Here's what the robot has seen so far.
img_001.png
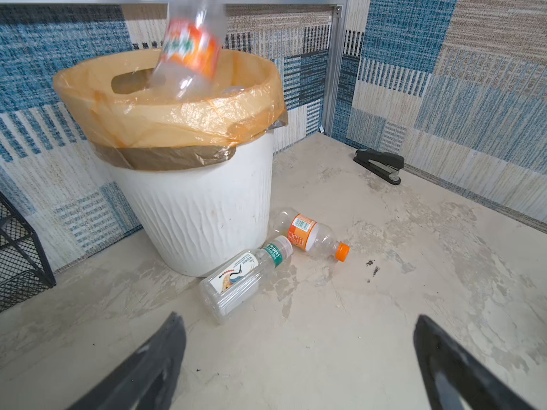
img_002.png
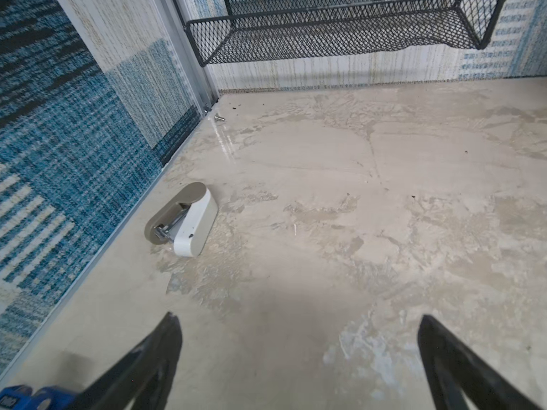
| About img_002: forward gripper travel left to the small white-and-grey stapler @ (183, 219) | 12.2 centimetres |
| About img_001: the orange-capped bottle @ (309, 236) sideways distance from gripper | Right 2.3 centimetres |
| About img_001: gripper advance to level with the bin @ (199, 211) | 21.5 centimetres |
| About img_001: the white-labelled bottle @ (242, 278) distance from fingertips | 29.0 centimetres |
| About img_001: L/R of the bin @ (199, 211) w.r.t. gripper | Left |
